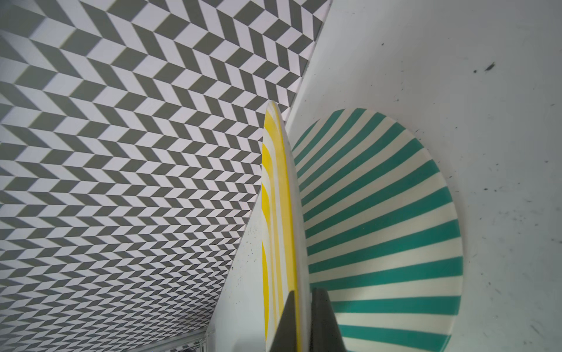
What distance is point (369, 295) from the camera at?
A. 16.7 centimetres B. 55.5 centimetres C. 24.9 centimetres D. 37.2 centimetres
A
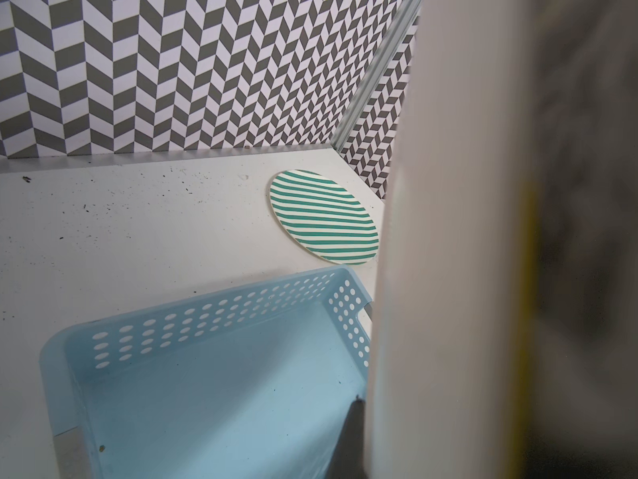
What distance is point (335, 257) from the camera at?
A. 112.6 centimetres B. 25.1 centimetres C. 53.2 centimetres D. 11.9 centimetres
C
